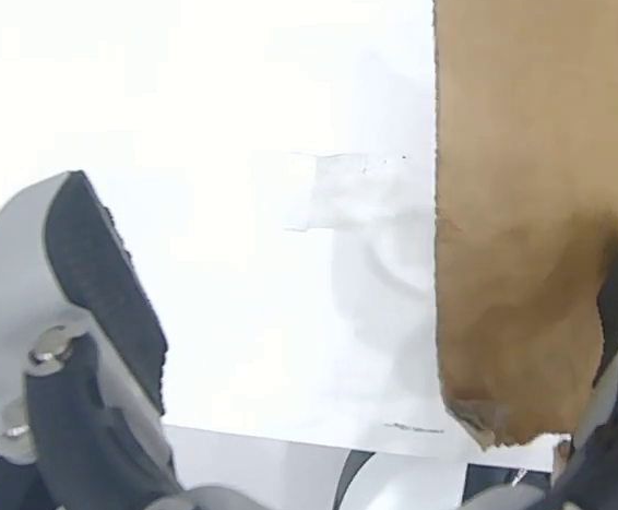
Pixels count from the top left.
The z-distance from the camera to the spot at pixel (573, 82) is 5 in.
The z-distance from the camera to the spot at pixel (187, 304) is 13 in.
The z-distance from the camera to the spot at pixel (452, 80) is 5 in.
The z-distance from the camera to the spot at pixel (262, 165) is 12 in.
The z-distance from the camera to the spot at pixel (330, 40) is 12 in.
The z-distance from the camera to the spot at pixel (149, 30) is 12 in.
